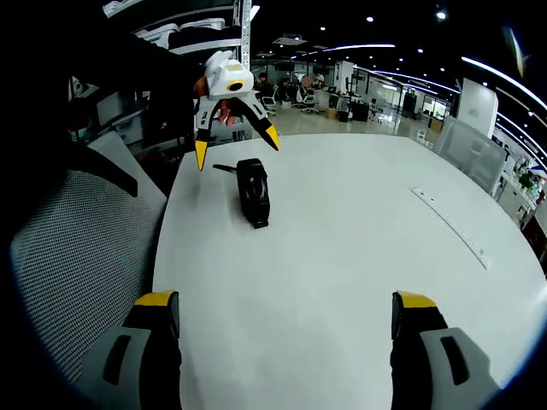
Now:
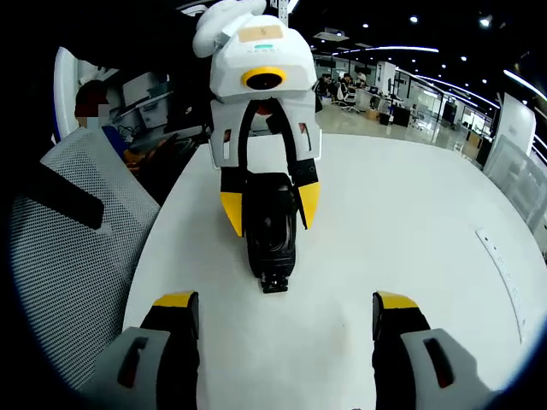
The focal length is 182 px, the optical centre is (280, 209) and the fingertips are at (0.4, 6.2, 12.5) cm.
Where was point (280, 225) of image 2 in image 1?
[259, 184]
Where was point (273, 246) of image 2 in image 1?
[256, 193]
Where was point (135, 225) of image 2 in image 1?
[151, 211]
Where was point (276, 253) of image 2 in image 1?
[258, 199]
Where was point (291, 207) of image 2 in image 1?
[264, 173]
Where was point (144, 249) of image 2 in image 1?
[161, 228]
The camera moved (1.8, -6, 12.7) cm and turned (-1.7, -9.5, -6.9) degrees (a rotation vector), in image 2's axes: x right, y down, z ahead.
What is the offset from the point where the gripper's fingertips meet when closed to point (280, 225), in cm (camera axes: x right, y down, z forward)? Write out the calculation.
In image 1: (259, 184)
Lens distortion: small
Without the rotation = (259, 184) rotated by (1.7, 9.5, 6.9) degrees = (293, 178)
Parallax in y = 178 − 225 = -47 px
Pixels from centre = 178 − 209 = -31 px
Depth = (focal length × move down − pixels from centre × move ahead) ÷ parallax = (182 × (-6) − (-31) × 12.7) ÷ (-47) = (-1092 − (-393.7)) ÷ (-47) = -698.3 ÷ (-47) = 14.9 cm
Right of the camera = (x − centre x) × depth ÷ focal length = (280 − 280) × 14.9 ÷ 182 = 0.0 cm
Down from the camera = (y − centre y) × depth ÷ focal length = (225 − 209) × 14.9 ÷ 182 = 1.3 cm
From the fingertips = (right, down, depth) − fingertips = (0.0, 1.3, 14.9) − (0.4, 6.2, 12.5) = (-0.4, -4.9, 2.4) cm
Between the fingers? no
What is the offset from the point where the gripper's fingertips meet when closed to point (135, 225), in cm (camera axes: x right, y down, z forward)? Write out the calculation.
In image 1: (151, 211)
Lens distortion: too large to triangulate
Depth ≈ 21.5 cm
Right of the camera ≈ -22.4 cm
Down from the camera ≈ 2.4 cm
From the fingertips = (right, down, depth) − fingertips = (-22.4, 2.4, 21.5) − (0.4, 6.2, 12.5) = (-22.8, -3.8, 9.0) cm
Between the fingers? no
